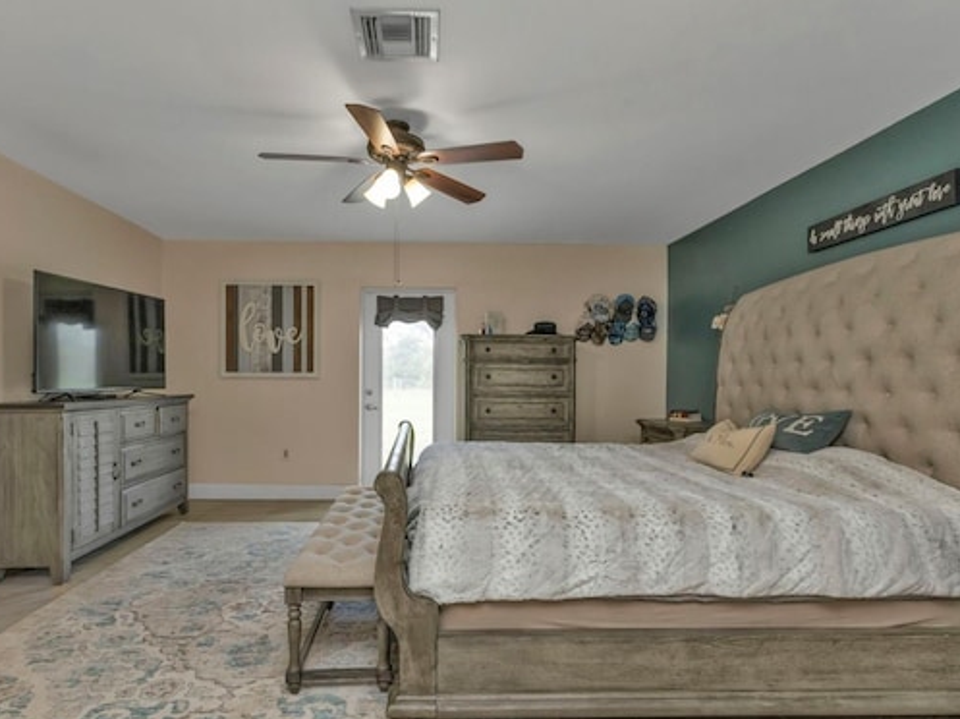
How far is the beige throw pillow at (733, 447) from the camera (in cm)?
262.1
